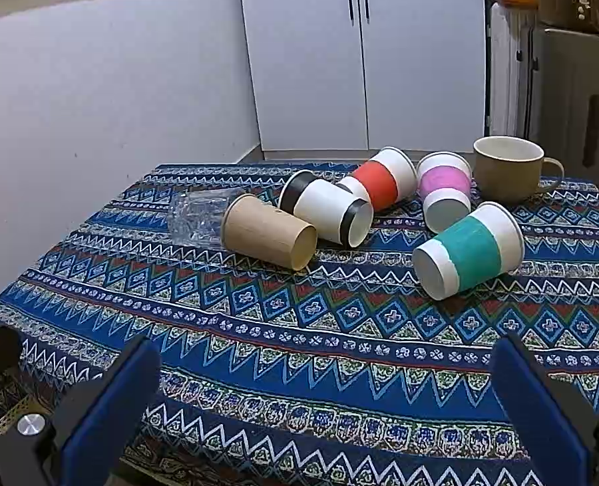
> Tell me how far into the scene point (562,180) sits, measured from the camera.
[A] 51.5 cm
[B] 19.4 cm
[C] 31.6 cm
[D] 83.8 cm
A
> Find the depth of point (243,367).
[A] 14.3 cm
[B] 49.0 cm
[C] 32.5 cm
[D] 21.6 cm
C
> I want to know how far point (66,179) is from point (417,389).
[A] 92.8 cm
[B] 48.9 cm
A
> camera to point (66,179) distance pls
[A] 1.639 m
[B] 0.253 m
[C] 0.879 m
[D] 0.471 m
C
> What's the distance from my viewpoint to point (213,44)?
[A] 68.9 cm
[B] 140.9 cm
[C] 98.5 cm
B
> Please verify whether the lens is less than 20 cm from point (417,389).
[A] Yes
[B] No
B
